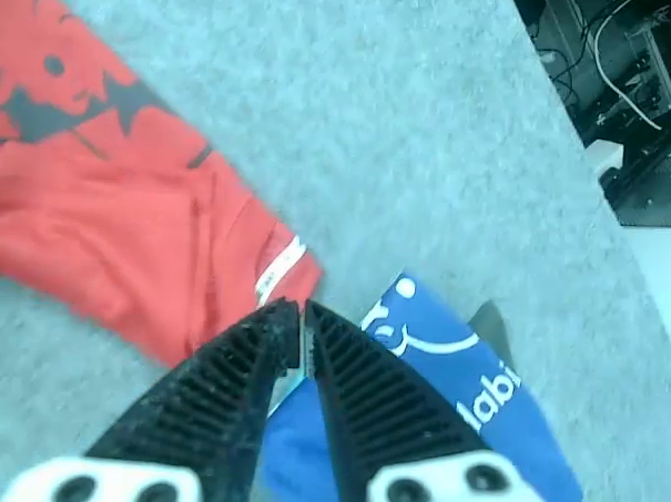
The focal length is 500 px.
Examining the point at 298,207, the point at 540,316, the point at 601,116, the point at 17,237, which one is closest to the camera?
the point at 17,237

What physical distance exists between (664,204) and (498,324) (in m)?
0.923

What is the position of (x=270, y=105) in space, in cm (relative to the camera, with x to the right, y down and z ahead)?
(-4.0, -8.8, 30.6)

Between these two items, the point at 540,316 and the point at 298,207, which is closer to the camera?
the point at 298,207

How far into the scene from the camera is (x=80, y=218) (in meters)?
0.265

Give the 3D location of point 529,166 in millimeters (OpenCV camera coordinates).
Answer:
(148, -64, 386)

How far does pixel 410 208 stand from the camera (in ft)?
1.137

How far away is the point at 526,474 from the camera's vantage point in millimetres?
271

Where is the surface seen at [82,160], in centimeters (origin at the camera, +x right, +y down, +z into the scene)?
(-13.3, -4.8, 26.5)

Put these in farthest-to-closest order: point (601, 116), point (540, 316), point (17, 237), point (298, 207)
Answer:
point (601, 116) > point (540, 316) > point (298, 207) > point (17, 237)

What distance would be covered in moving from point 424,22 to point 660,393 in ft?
1.236

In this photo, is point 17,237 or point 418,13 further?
point 418,13

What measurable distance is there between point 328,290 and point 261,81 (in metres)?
0.136

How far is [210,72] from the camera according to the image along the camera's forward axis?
0.955 ft

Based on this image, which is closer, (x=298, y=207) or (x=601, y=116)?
(x=298, y=207)

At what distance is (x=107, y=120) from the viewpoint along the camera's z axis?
0.269 m

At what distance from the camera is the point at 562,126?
39.9 cm

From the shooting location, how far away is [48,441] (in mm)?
262

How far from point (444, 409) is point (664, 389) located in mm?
459

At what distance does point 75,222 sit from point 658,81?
140.1 centimetres

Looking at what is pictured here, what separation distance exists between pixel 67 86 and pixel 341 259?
182mm

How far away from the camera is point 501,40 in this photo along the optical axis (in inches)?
14.71

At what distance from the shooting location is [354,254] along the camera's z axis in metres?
0.330
